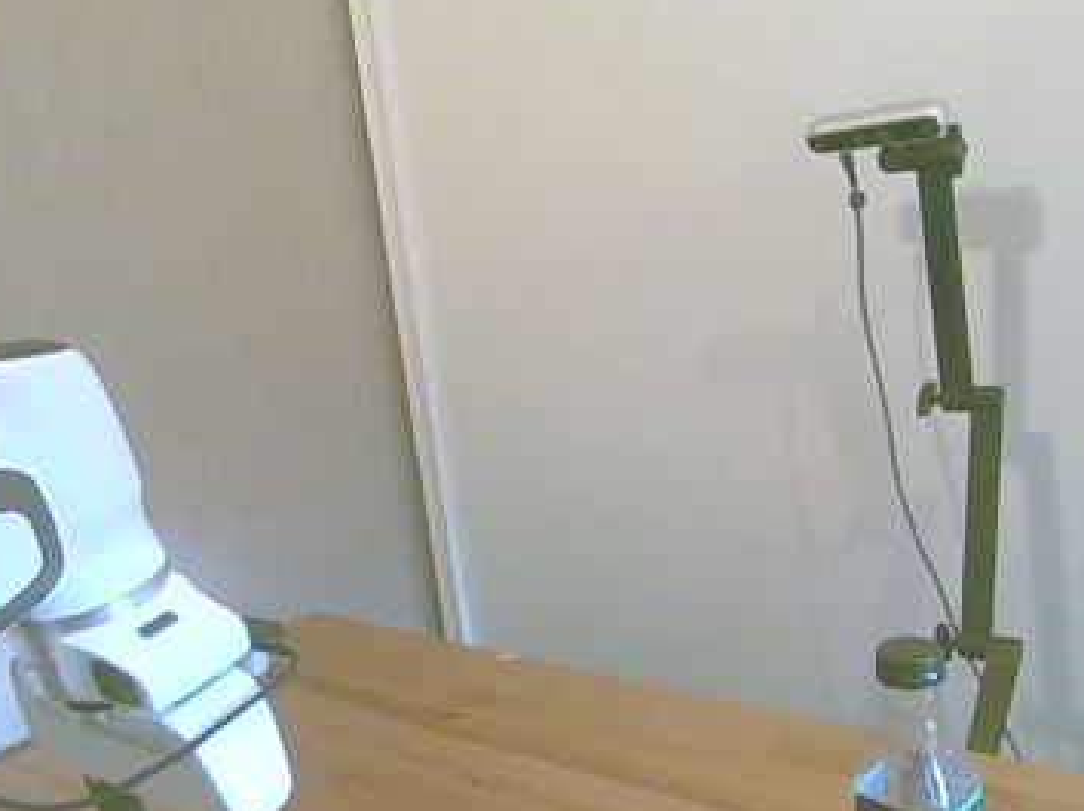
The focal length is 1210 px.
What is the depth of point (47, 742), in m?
0.708
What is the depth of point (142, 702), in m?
0.578
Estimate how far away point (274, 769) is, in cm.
60.6
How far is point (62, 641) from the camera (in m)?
0.595
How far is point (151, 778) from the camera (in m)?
0.639
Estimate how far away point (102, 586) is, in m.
0.595
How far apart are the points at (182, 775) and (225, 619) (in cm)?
8.4
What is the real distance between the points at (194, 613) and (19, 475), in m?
0.114
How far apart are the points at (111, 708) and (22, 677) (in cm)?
10.1
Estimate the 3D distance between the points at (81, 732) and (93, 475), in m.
0.173
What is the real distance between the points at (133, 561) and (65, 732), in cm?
14.5
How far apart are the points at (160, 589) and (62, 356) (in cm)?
12.7
